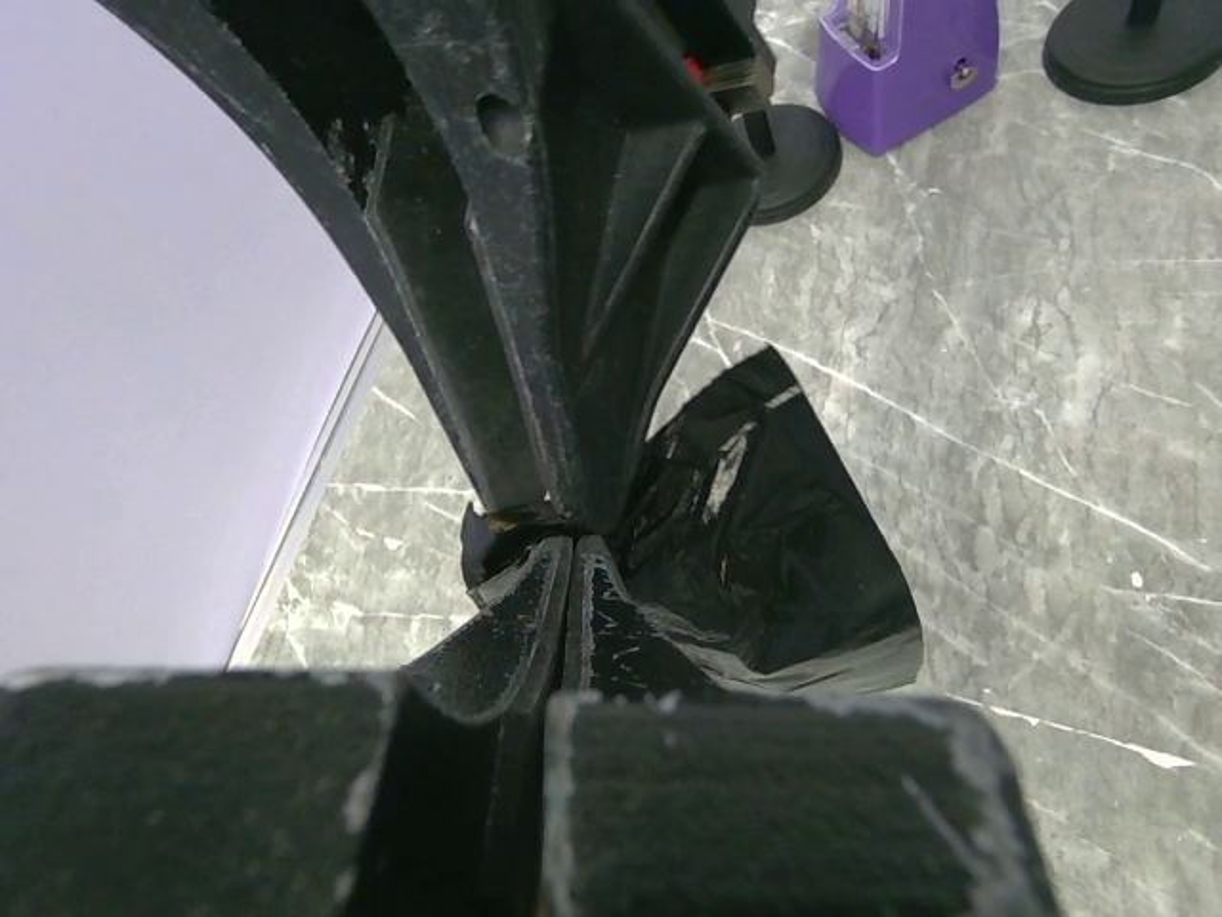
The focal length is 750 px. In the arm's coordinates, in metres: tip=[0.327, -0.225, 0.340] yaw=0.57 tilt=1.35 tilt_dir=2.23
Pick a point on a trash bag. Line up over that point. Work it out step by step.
Trash bag: at (749, 545)
Going straight down, the gripper lands at: (826, 732)
Gap right in the image: about 0.025 m (as if seen from straight overhead; perspective puts the point's pixel left of the landing spot)
Gap up in the image: about 0.011 m
Image right, in the arm's axes = (cos(yaw), sin(yaw)) = (cos(0.57), sin(0.57)) = (0.842, 0.540)
Image up, in the arm's axes = (-sin(yaw), cos(yaw)) = (-0.540, 0.842)
Move = gap right * image right + gap up * image up = 0.025 * (0.842, 0.540) + 0.011 * (-0.540, 0.842) = (0.015, 0.023) m
New position = tip + move = (0.327, -0.225) + (0.015, 0.023) = (0.342, -0.202) m
Distance to move = sqrt(0.015^2 + 0.023^2) = 0.027 m
Lined up before the move (within 0.02 m)? 0.027 >= 0.02, so no
